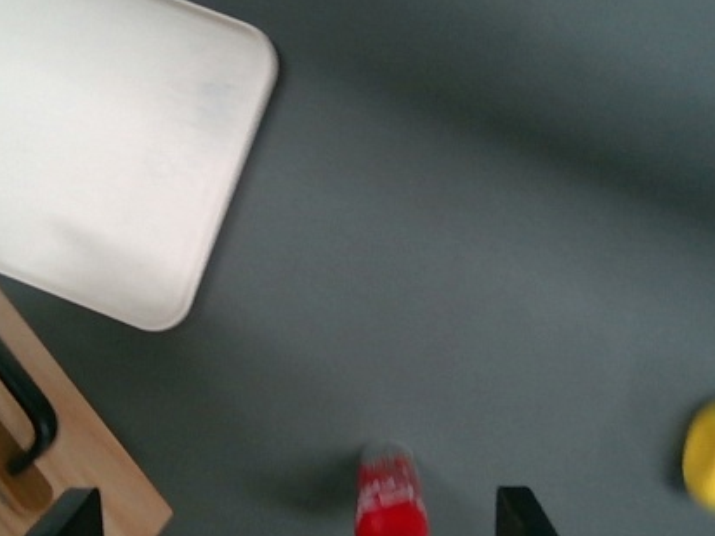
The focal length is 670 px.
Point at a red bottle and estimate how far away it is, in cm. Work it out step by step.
Location: (389, 526)
Endpoints: (356, 530), (427, 530)
Apparent size = 427 - 356 = 71 px
Real size ≈ 4.9 cm
Depth = focal length · real size / apparent size = 670 · 4.9 / 71 = 46.2 cm
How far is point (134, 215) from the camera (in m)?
0.572
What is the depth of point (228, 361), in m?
0.580
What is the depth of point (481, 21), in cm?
54.3
